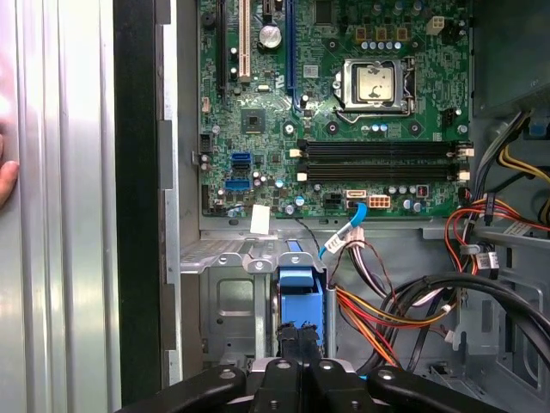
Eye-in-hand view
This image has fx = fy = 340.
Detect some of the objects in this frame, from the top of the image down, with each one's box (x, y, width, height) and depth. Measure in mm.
- green motherboard: [199, 0, 273, 218]; 306 mm
- silver metal panel: [0, 0, 121, 413]; 328 mm
- black RAM slot: [216, 0, 11, 97]; 301 mm
- silver metal panel: [474, 0, 76, 116]; 266 mm
- silver metal panel: [156, 0, 28, 385]; 156 mm
- silver metal panel: [171, 0, 29, 248]; 270 mm
- black RAM slot: [305, 141, 152, 20]; 302 mm
- black RAM slot: [307, 163, 150, 19]; 303 mm
- silver metal panel: [199, 214, 246, 25]; 313 mm
- silver metal panel: [466, 228, 84, 185]; 254 mm
- silver metal panel: [180, 238, 145, 36]; 182 mm
- blue plastic latch: [279, 240, 35, 47]; 164 mm
- silver metal panel: [199, 267, 73, 95]; 326 mm
- blue plastic latch: [282, 279, 42, 67]; 170 mm
- silver metal panel: [325, 288, 13, 70]; 180 mm
- silver metal panel: [416, 367, 93, 44]; 311 mm

